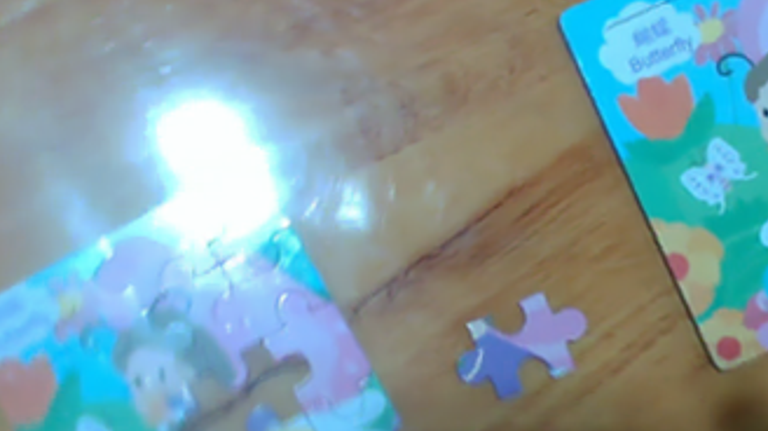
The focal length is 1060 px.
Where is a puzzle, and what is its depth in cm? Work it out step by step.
Position in the image: (499, 354)
Endpoints: (459, 374), (583, 319)
Size in the image = sqrt((583 - 459)**2 + (374 - 319)**2) = 136 px
Physical size ~ 5.1 cm
Depth = focal length * physical size / size in the image = 1060 * 5.1 / 136 = 39.8 cm
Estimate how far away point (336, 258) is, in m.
0.391
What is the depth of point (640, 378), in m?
0.398
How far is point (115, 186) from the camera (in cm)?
38.5
